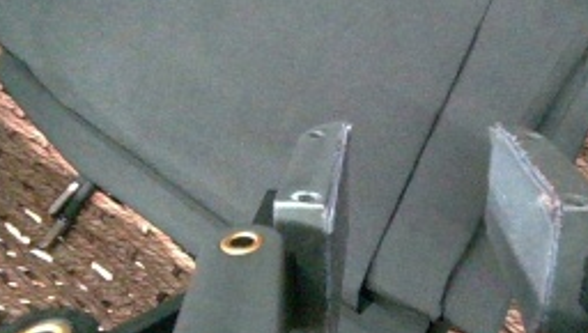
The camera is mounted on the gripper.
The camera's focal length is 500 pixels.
1. Assess if the surface at <453, 191> is at a larger distance from the camera than the surface at <538, 239>. Format: JSON
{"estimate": true}
2. Depth estimate for the surface at <3, 320>, please. In cm, please. Format: JSON
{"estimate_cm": 19.8}
3. Tell me if the surface at <51, 93> is beyond 10 cm from the camera. Format: JSON
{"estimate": true}
4. I want to know how far the surface at <423, 125> is from the camera. In cm, please. Format: JSON
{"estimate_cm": 15.3}
